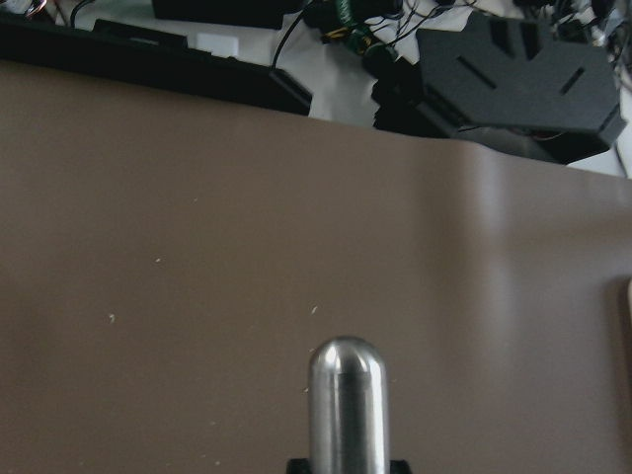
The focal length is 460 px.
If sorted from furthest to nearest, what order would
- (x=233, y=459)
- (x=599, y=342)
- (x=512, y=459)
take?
(x=599, y=342)
(x=512, y=459)
(x=233, y=459)

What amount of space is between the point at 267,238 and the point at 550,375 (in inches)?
10.58

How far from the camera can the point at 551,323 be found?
40.2 centimetres

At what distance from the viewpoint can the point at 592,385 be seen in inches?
15.56

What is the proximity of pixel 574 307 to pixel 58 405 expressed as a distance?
431mm

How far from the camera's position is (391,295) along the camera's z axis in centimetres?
38.9

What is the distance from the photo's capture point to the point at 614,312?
16.23 inches

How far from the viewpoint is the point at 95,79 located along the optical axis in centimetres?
39.7

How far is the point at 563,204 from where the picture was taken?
43.0 cm

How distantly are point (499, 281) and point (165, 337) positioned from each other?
0.936 ft

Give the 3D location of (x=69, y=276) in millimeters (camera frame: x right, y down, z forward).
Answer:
(-194, 29, 360)

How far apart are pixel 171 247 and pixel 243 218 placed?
0.206 feet

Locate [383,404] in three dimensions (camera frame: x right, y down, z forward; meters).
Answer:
(0.020, 0.050, 0.139)

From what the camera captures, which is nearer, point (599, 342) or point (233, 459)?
point (233, 459)

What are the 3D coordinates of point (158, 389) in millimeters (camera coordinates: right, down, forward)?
(-121, 114, 351)

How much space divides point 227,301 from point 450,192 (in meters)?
0.220

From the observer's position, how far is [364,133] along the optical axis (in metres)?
0.420

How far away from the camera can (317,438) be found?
0.410 ft

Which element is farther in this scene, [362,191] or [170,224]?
[362,191]

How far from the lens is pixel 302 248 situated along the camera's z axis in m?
0.389

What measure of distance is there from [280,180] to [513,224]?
215 mm

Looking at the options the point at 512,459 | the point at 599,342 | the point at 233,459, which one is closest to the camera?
the point at 233,459

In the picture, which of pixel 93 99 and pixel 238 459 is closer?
pixel 238 459
